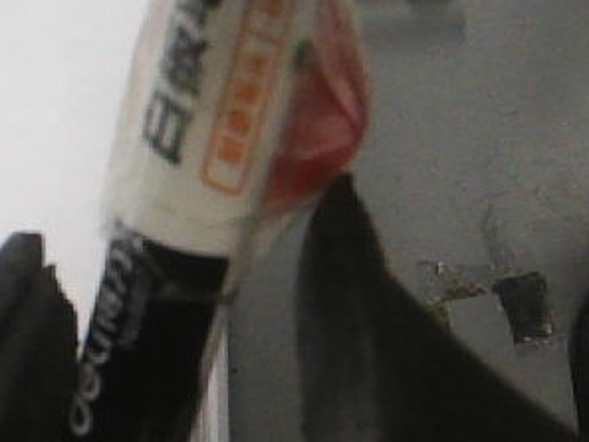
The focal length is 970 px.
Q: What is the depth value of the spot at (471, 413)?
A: approximately 8.0 cm
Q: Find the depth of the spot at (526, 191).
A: approximately 100.0 cm
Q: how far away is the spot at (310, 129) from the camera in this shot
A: approximately 11.5 cm
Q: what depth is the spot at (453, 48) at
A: approximately 104.0 cm
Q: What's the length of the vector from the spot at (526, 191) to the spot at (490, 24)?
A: approximately 18.1 cm
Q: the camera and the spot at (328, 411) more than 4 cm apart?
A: yes
